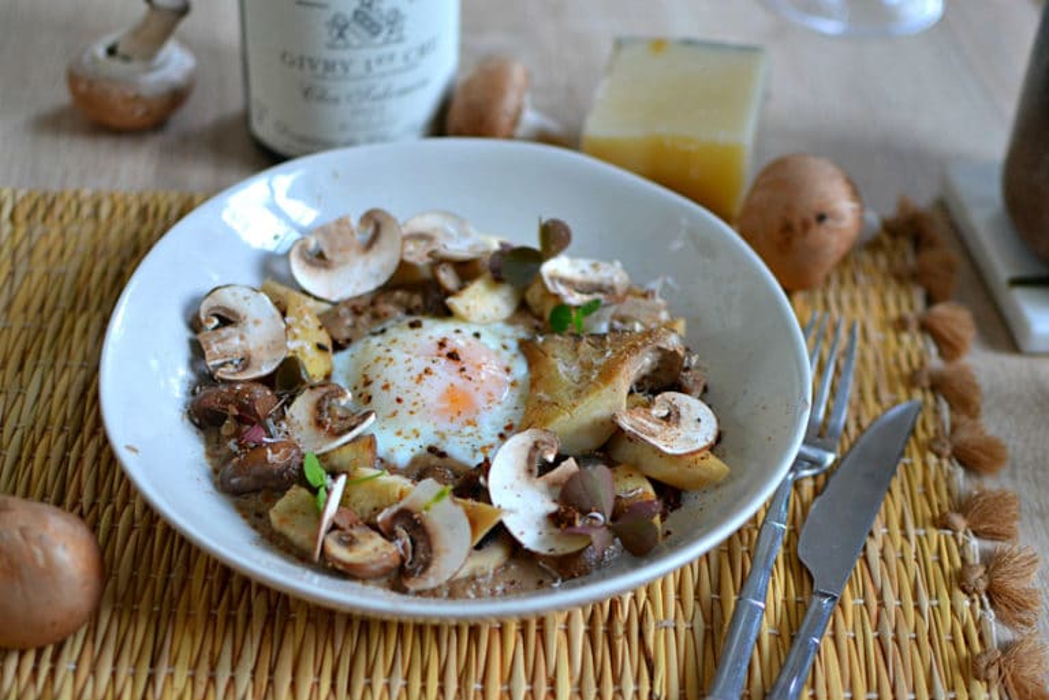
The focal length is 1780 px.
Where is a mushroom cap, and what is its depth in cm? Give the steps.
Position in the image: (801, 219)
Edges: (794, 289), (807, 154)
Size in pixels = sqrt((807 - 794)**2 + (289 - 154)**2) = 136 px
Physical size ~ 4.9 cm
Depth = focal length * physical size / size in pixels = 1780 * 4.9 / 136 = 64.1 cm
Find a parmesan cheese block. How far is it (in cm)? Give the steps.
Position in the image: (680, 116)
Edges: (601, 82), (753, 148)
Size in pixels = sqrt((753 - 601)**2 + (148 - 82)**2) = 166 px
Physical size ~ 6.4 cm
Depth = focal length * physical size / size in pixels = 1780 * 6.4 / 166 = 68.6 cm
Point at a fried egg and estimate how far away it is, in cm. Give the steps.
Position in the image: (437, 386)
Edges: (335, 380), (526, 392)
Size in pixels = sqrt((526 - 335)**2 + (392 - 380)**2) = 191 px
Physical size ~ 6.0 cm
Depth = focal length * physical size / size in pixels = 1780 * 6.0 / 191 = 55.9 cm
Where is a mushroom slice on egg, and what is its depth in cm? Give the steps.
Position in the image: (532, 491)
Edges: (516, 434), (549, 553)
Size in pixels = sqrt((549 - 516)**2 + (553 - 434)**2) = 123 px
Physical size ~ 3.6 cm
Depth = focal length * physical size / size in pixels = 1780 * 3.6 / 123 = 52.1 cm
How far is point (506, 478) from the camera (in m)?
0.515
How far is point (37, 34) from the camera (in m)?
0.785
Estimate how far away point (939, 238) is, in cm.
69.2
